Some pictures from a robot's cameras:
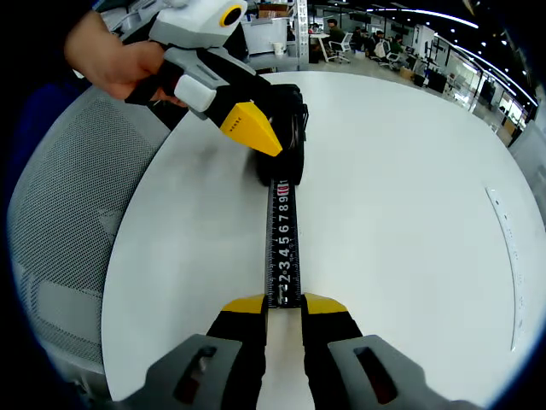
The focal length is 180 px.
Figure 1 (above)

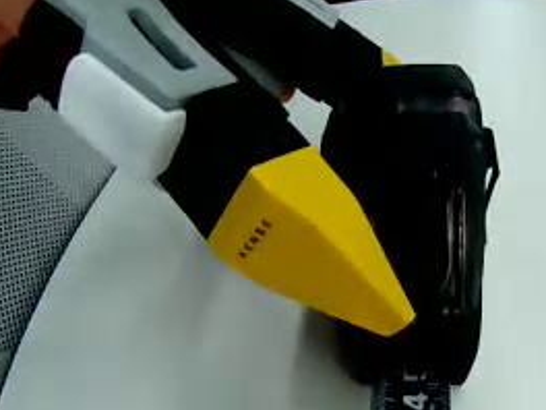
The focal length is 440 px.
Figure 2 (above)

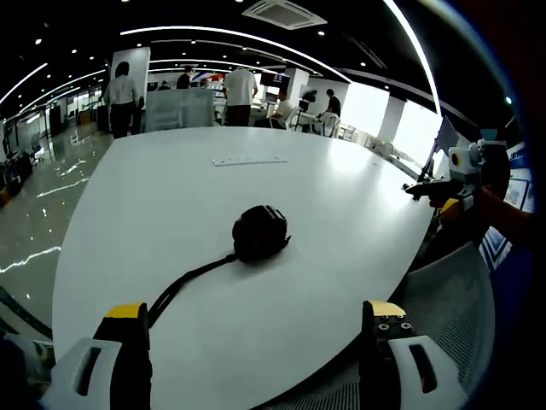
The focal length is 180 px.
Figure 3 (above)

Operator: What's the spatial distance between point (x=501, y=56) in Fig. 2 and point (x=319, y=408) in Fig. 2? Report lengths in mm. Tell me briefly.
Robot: roughly 282 mm
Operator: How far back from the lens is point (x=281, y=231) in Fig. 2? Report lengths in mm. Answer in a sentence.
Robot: The depth is 90 mm.
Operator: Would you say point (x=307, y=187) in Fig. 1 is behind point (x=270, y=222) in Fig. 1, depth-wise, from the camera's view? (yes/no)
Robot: Yes.
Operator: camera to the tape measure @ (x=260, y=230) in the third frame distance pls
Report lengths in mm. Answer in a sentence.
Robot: Its depth is about 267 mm.
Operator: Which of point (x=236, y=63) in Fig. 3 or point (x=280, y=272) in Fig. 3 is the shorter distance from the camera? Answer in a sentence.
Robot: The nearer one is point (x=280, y=272) in Fig. 3.
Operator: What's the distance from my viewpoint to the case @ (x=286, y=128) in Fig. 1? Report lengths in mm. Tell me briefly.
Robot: Depth: 139 mm.
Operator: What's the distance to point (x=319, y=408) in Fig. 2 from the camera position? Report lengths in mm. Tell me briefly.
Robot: Depth: 139 mm.
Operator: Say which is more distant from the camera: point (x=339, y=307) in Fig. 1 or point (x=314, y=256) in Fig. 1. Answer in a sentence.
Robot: Point (x=314, y=256) in Fig. 1 is further.
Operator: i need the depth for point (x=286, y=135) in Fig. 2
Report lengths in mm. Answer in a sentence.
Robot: I'd estimate 98 mm.
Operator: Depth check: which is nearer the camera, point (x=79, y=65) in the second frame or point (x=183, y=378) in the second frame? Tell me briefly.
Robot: Closer: point (x=79, y=65) in the second frame
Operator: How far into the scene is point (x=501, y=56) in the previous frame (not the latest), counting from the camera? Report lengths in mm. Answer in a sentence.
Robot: It's 287 mm away.
